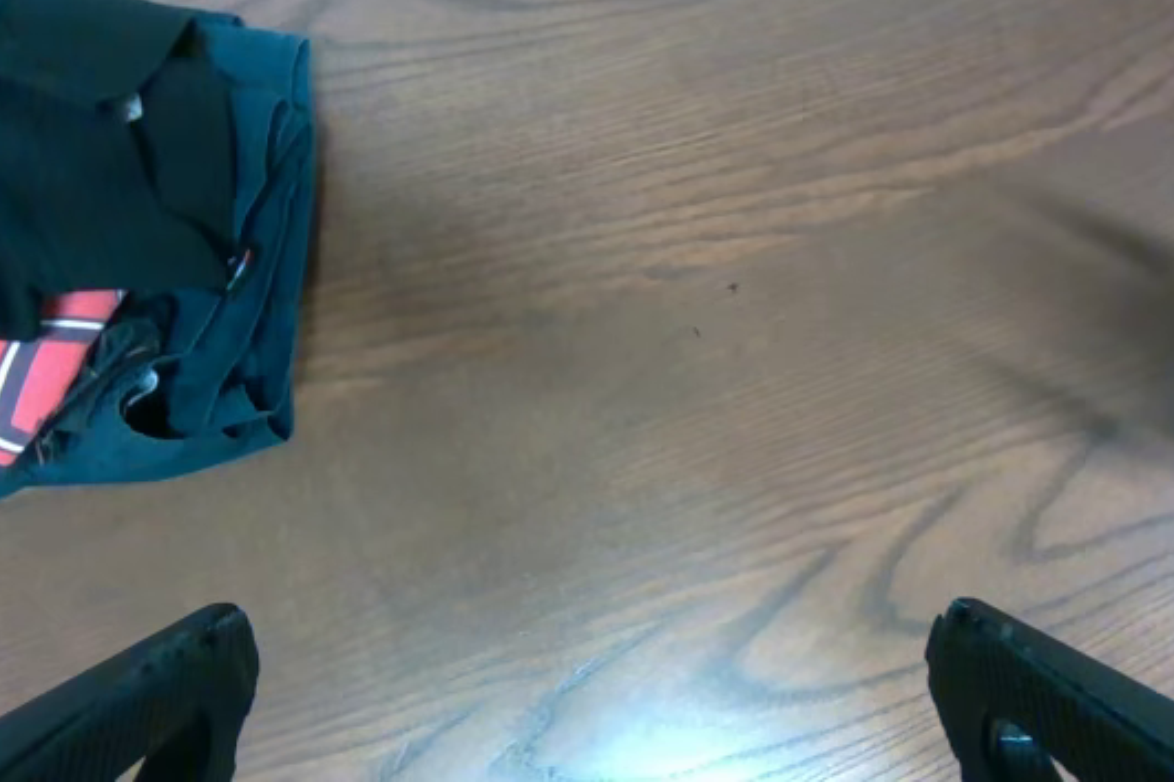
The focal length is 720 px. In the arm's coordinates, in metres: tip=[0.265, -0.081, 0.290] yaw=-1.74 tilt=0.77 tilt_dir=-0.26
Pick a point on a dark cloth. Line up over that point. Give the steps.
Dark cloth: pixel (51, 197)
Spot straight below the gripper: (541, 622)
Error right in the picture ≈ -0.211 m
Error up in the picture ≈ 0.164 m
Picture right, in the arm's axes = (cos(yaw), sin(yaw)) = (cos(-1.74), sin(-1.74)) = (-0.168, -0.986)
Picture up, in the arm's axes = (-sin(yaw), cos(yaw)) = (0.986, -0.168)
Move = error right * picture right + error up * picture up = -0.211 * (-0.168, -0.986) + 0.164 * (0.986, -0.168) = (0.197, 0.180) m
Target = tip + move = (0.265, -0.081) + (0.197, 0.180) = (0.462, 0.099) m
Distance to move = sqrt(0.197^2 + 0.180^2) = 0.267 m
Lined up before the move (within 0.02 m)? 0.267 >= 0.02, so no
